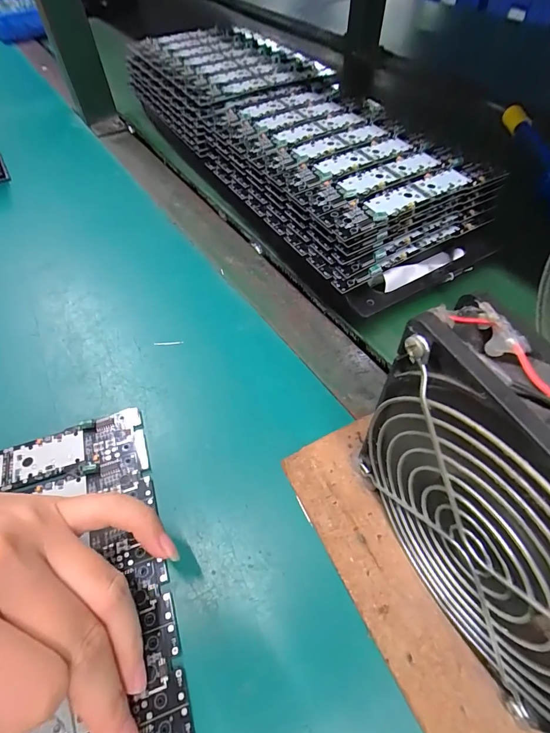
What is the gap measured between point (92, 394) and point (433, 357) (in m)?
0.211

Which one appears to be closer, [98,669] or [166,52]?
[98,669]

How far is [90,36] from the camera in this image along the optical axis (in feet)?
1.459

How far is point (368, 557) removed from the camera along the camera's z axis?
0.605 ft

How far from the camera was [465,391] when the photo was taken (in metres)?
0.104

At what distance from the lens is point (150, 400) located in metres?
0.243

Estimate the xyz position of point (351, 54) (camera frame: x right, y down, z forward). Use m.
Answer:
(0.133, -0.539, 0.658)

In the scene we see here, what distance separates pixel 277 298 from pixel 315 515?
162 mm

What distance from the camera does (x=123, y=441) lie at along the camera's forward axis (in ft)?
0.729

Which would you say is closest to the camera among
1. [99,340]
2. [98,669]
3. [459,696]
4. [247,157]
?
[98,669]

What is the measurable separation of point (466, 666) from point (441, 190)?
0.268m

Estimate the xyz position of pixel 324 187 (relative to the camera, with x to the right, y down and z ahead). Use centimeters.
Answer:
(3.5, -12.5, 26.5)

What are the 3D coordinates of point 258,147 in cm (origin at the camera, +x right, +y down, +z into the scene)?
(-1.3, -17.6, 30.6)

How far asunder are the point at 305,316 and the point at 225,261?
0.091m

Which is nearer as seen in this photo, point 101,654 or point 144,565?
point 101,654

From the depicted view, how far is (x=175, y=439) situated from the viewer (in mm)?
228

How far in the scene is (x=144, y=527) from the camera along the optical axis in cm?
15.5

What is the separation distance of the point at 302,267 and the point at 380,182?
8.5cm

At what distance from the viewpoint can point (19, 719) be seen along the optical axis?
0.108 metres

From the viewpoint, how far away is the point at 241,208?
0.367 metres

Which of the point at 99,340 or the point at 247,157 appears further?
the point at 247,157

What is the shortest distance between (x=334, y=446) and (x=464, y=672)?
0.361 ft

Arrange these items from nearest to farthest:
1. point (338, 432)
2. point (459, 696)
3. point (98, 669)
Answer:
point (98, 669)
point (459, 696)
point (338, 432)
